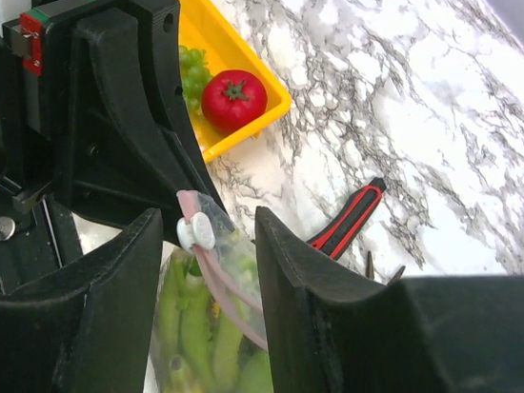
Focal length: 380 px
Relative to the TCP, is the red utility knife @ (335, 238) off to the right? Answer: Yes
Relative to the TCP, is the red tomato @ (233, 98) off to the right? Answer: Yes
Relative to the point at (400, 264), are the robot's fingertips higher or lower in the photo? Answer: Higher
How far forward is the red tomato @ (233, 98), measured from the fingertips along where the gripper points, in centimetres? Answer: 26.7 centimetres
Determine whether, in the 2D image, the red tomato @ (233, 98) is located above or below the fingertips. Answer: Above
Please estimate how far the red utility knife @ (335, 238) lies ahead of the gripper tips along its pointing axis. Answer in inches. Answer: 5.5 inches
